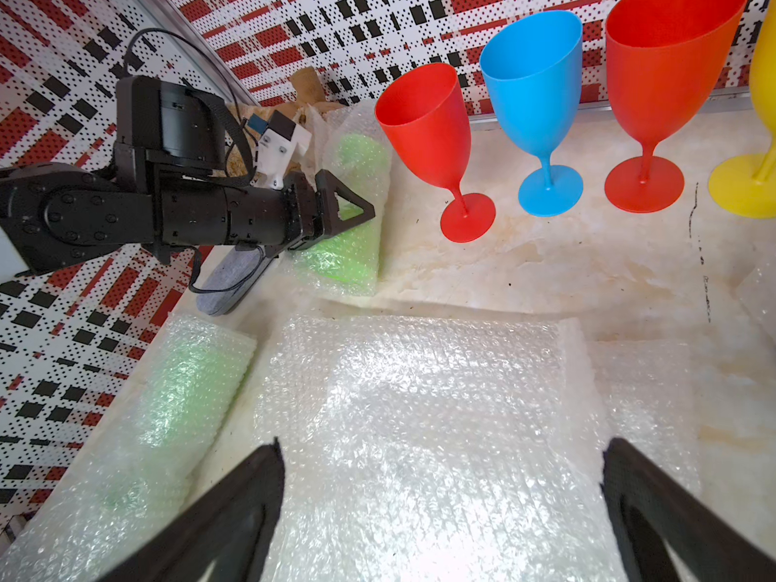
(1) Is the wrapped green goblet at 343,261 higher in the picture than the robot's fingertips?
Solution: Yes.
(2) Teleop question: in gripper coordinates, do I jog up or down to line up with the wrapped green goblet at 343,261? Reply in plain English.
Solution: In the tool frame, pointing straight at the wrapped green goblet at 343,261 requires the gripper to move down.
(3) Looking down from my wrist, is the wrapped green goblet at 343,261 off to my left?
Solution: yes
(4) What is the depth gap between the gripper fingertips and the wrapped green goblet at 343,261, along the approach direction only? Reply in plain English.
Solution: Projected onto the approach axis, the distance from the fingertips to the wrapped green goblet at 343,261 comes to 29.8cm.
